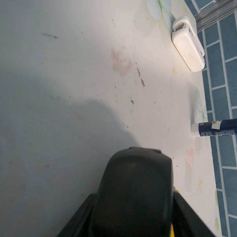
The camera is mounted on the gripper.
The upright blue tube @ (226, 128) is on the left or the right of the end effector? Reply in plain English. Answer: From what I can see, right.
Could you estimate how far the upright blue tube @ (226, 128) is from the camera? Roughly is fine. Reply in plain English. Answer: 9 inches, roughly.
